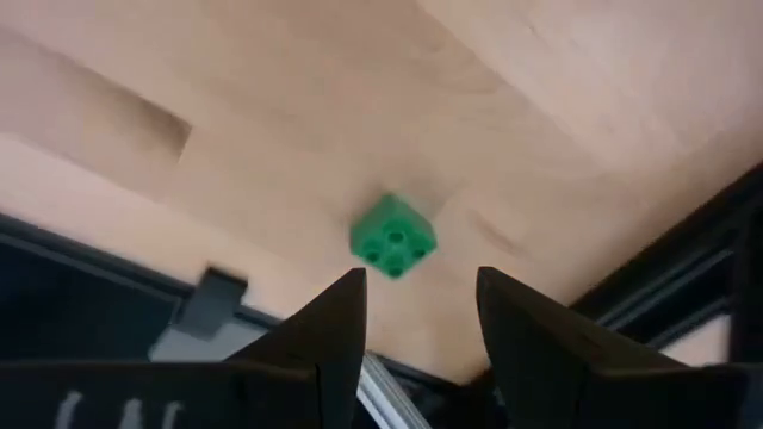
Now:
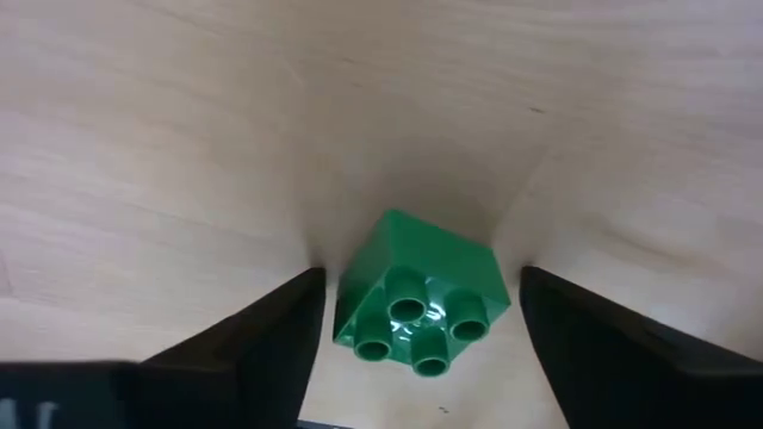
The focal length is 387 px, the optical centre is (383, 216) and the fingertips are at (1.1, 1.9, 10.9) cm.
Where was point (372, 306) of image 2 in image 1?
[372, 238]
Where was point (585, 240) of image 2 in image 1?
[473, 228]
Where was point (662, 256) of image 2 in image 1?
[505, 242]
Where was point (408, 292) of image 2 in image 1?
[398, 229]
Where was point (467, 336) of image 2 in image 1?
[417, 256]
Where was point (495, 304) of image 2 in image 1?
[431, 245]
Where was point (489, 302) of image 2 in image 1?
[429, 243]
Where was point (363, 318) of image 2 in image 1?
[367, 243]
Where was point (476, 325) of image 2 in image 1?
[422, 252]
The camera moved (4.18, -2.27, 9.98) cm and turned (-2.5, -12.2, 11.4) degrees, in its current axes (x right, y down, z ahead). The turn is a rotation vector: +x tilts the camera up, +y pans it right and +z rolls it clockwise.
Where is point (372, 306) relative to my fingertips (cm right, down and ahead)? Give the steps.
Same point in image 1: (372, 238)
Lens distortion: small
With the camera's turn undone = (372, 238) rotated by (2.5, 12.2, -11.4) degrees = (458, 215)
Shift in y = 215 - 306 = -91 px
Pixels from centre = 215 - 216 = -1 px
Depth = (focal length * move down - pixels from centre * move ahead) / shift = (387 * (-2.27) - (-1) * 9.98) / (-91) = (-878.49 - (-9.98)) / (-91) = -868.51 / (-91) = 9.5 cm
Right of the camera = (x - centre x) * depth / focal length = (372 - 383) * 9.5 / 387 = -0.3 cm
Down from the camera = (y - centre y) * depth / focal length = (306 - 216) * 9.5 / 387 = 2.2 cm
From the fingertips = (right, down, depth) - fingertips = (-0.3, 2.2, 9.5) - (1.1, 1.9, 10.9) = (-1.4, 0.3, -1.4) cm
Between the fingers? yes
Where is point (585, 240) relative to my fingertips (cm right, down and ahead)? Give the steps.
Same point in image 1: (473, 228)
Lens distortion: small
With the camera's turn undone = (473, 228) rotated by (2.5, 12.2, -11.4) degrees = (564, 183)
Shift in y = 183 - 240 = -57 px
Pixels from centre = 183 - 216 = -33 px
Depth = (focal length * move down - pixels from centre * move ahead) / shift = (387 * (-2.27) - (-33) * 9.98) / (-57) = (-878.49 - (-329.34)) / (-57) = -549.15 / (-57) = 9.6 cm
Right of the camera = (x - centre x) * depth / focal length = (585 - 383) * 9.6 / 387 = 5.0 cm
Down from the camera = (y - centre y) * depth / focal length = (240 - 216) * 9.6 / 387 = 0.6 cm
From the fingertips = (right, down, depth) - fingertips = (5.0, 0.6, 9.6) - (1.1, 1.9, 10.9) = (3.9, -1.3, -1.3) cm
Between the fingers? maybe
